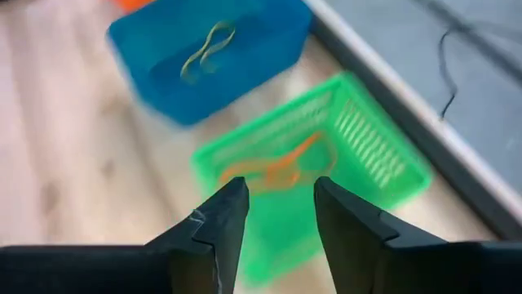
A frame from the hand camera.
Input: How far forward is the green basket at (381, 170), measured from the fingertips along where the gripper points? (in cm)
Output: 11.4 cm
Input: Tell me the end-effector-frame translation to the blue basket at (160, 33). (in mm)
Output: left by 128 mm; up by 68 mm; forward by 239 mm
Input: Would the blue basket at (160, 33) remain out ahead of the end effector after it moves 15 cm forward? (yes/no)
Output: yes
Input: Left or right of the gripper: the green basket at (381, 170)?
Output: right
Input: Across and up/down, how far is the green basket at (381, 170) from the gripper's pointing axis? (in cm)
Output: right by 9.6 cm; down by 4.7 cm
